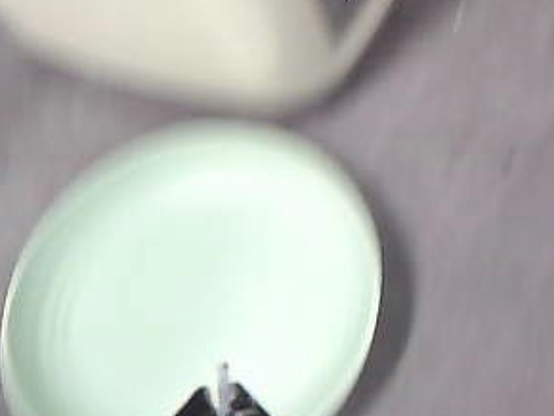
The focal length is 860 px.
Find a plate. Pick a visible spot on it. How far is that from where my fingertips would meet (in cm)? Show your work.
Where the fingertips would meet: at (220, 409), depth ≈ 13.4 cm
Plate: at (216, 245), depth ≈ 45.4 cm
Forward = object depth - fingertip depth = 45.4 - 13.4 = 32.0 cm
Right of the fingertips ≈ -0.2 cm
Down from the fingertips ≈ -2.5 cm
Distance = √(forward² + right² + down²) = √(32.0² + (-0.2)² + (-2.5)²) = 32.1 cm
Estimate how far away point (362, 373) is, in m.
0.396
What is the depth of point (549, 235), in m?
0.394
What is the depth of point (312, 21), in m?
0.412
